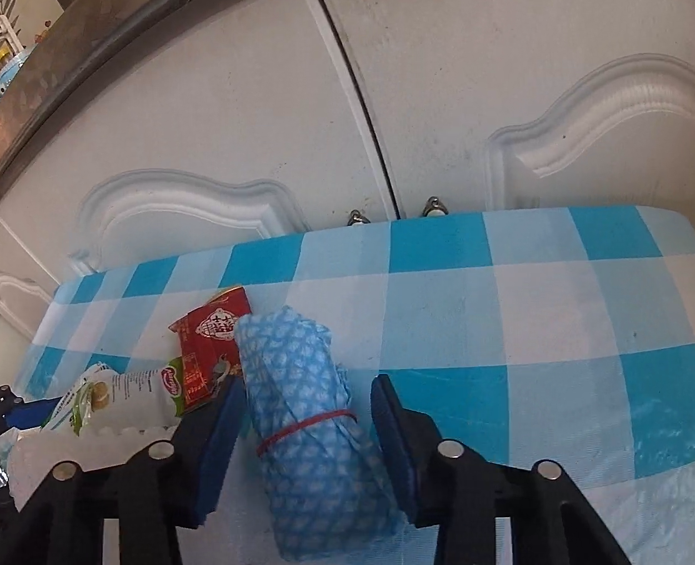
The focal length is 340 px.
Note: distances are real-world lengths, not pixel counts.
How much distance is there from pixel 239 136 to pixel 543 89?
0.610ft

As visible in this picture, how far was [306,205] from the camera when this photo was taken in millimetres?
232

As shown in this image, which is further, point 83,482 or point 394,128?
point 394,128

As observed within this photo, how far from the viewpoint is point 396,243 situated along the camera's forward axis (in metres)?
0.201

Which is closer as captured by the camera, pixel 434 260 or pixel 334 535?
pixel 334 535

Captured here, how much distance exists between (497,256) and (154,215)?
0.252 meters

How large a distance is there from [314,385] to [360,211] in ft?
0.493

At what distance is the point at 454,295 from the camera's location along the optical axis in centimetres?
16.6

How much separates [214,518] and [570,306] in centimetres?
19.4

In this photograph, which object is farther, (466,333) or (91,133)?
(91,133)

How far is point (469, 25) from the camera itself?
130 mm

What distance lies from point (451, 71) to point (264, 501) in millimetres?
228

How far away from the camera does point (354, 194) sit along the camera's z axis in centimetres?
22.3

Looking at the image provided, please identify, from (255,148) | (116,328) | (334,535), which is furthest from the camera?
(116,328)

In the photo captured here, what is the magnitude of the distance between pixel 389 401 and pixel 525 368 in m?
0.071

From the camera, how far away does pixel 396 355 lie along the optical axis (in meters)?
0.154

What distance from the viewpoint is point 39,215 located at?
0.795 feet

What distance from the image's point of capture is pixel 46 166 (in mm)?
198

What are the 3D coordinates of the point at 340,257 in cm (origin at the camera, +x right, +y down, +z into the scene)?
(-0.4, -1.5, 20.6)

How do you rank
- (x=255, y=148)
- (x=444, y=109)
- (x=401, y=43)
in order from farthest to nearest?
(x=255, y=148), (x=444, y=109), (x=401, y=43)

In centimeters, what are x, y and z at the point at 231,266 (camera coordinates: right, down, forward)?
(-8.2, -1.2, 23.2)

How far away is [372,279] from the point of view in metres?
0.187

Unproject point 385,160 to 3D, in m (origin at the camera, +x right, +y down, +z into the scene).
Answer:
(0.025, -0.075, 0.201)
